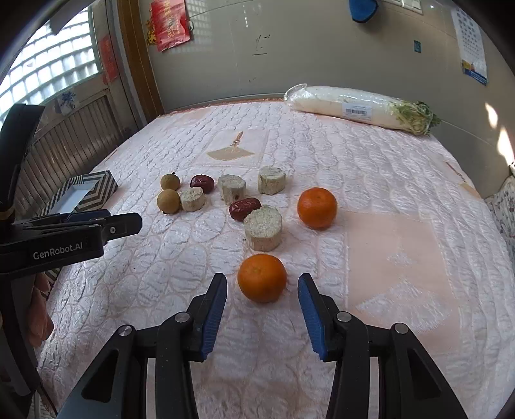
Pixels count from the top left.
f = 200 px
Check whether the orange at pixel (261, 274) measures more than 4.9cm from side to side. No
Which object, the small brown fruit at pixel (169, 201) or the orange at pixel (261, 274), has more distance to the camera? The more distant is the small brown fruit.
